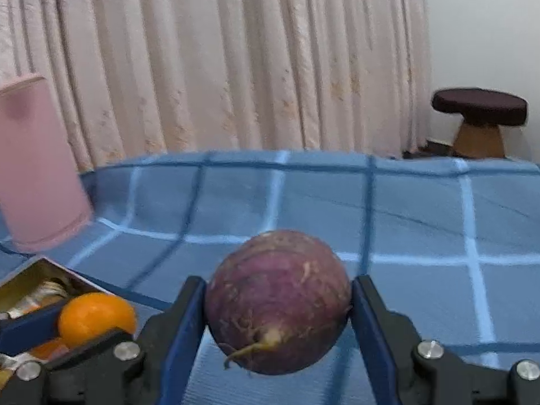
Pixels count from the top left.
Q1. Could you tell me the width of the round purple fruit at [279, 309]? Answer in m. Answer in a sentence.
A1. The span of the round purple fruit at [279, 309] from edge to edge is 0.047 m.

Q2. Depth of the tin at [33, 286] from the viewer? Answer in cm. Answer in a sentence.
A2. The tin at [33, 286] lies at roughly 28.2 cm from the camera.

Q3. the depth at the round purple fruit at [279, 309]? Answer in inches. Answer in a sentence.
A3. The distance between the lens and the round purple fruit at [279, 309] is 3.7 in.

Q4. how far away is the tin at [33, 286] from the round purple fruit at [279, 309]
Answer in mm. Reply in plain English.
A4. Straight-line distance, the round purple fruit at [279, 309] to the tin at [33, 286]: 319 mm.

